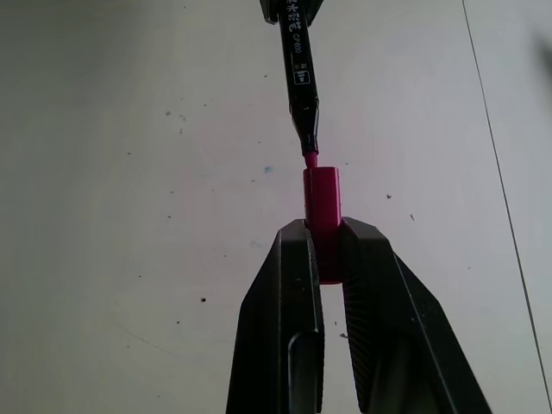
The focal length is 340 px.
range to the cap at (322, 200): 9.6 centimetres
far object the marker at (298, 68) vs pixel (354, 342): the marker at (298, 68)
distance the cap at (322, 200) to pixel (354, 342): 3.8 centimetres
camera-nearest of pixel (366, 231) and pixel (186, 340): pixel (366, 231)
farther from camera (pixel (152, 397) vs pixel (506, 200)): pixel (506, 200)
